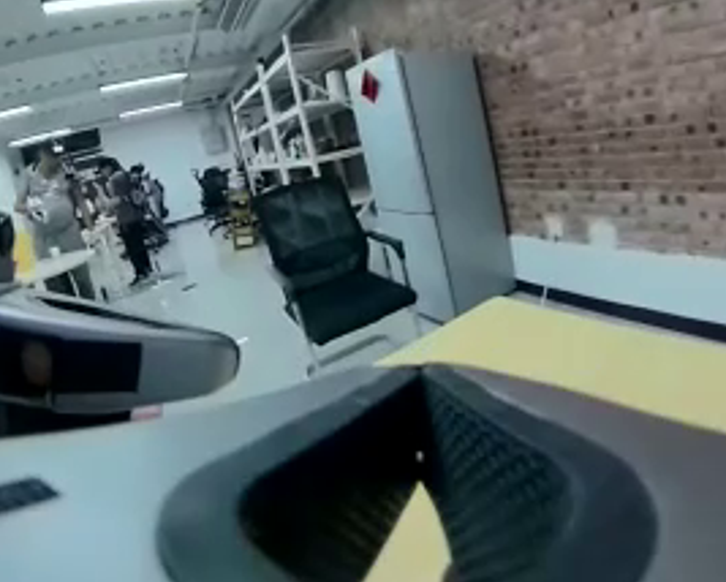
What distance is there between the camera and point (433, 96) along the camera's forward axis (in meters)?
1.792

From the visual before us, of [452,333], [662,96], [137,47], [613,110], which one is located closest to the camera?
[452,333]

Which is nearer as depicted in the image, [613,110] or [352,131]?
[613,110]

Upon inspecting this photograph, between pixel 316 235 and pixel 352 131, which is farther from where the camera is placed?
pixel 352 131

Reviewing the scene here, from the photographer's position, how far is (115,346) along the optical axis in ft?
0.507

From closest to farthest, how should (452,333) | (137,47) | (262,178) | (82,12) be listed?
(452,333) < (82,12) < (137,47) < (262,178)

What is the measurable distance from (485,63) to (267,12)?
2.679m

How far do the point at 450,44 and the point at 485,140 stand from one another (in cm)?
62.6

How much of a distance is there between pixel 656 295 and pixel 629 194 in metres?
0.484

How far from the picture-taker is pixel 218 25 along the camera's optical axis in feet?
11.584

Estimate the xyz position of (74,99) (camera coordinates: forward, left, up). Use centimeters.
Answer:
(430.5, 367.6, 209.1)

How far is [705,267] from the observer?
4.414 ft

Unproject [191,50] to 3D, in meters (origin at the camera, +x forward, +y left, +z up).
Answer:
(3.956, 2.019, 2.534)

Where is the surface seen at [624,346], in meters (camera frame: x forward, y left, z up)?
(0.585, -0.398, -0.108)

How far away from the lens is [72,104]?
4.445 m

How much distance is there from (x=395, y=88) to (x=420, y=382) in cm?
187.4

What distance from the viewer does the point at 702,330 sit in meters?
1.460

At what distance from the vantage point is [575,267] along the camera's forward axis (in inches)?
77.23

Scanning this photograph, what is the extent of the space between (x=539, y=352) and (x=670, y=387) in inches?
8.55

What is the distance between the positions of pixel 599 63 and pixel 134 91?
527.4 cm

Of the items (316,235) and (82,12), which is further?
(82,12)

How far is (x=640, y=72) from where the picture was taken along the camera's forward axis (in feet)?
3.951

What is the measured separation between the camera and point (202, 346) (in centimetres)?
17.3
